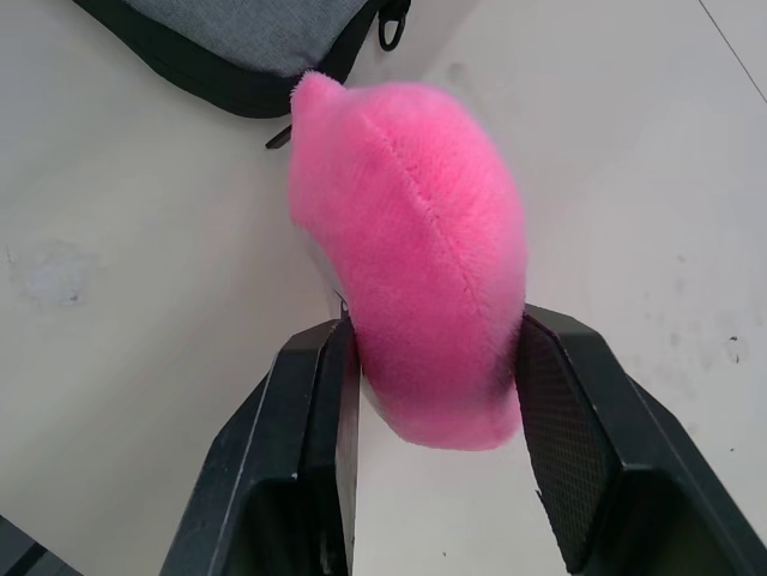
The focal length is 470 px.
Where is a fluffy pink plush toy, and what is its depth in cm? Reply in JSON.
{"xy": [405, 201], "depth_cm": 7.8}
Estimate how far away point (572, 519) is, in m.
0.066
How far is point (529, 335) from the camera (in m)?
0.079
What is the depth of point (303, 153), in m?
0.091
